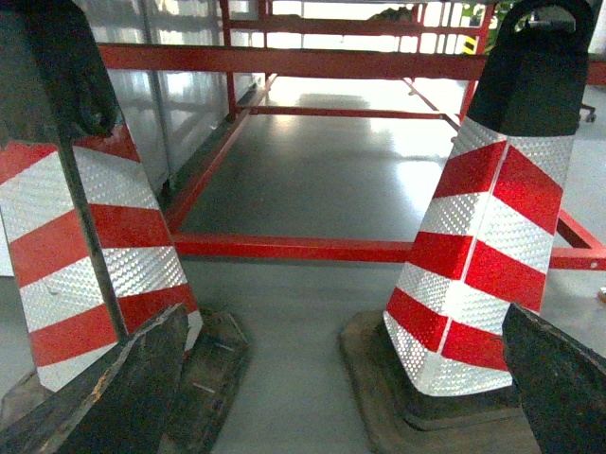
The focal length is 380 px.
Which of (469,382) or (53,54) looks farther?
(469,382)

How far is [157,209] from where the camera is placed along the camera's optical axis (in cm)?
56.5

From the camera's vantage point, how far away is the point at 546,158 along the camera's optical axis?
1.545ft

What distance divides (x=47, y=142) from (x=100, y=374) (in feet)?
1.40

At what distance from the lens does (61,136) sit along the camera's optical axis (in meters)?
0.40

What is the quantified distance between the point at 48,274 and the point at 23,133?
0.17 m

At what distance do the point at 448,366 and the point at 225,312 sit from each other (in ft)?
1.53

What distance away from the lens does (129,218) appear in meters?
0.51

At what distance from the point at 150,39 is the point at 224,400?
3.499ft

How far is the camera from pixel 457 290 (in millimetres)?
538

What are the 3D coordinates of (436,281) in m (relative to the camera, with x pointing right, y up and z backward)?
(0.187, -0.068, -0.572)

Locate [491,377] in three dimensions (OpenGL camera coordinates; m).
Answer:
(0.288, -0.228, -0.609)

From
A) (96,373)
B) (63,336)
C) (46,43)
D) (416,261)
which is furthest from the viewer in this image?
(416,261)

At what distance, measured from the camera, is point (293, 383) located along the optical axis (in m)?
0.74

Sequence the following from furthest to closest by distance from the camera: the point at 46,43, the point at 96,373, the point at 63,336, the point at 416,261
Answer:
the point at 416,261, the point at 63,336, the point at 46,43, the point at 96,373

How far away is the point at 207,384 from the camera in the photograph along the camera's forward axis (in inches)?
26.23

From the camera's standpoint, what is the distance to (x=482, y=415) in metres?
0.64

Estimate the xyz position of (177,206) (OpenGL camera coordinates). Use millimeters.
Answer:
(-367, 80, -1049)

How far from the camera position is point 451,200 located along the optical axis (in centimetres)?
54.7

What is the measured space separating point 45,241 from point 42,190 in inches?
2.46

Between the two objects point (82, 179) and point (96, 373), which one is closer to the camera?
point (96, 373)

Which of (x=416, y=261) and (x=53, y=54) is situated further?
(x=416, y=261)

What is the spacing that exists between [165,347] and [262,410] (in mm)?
685
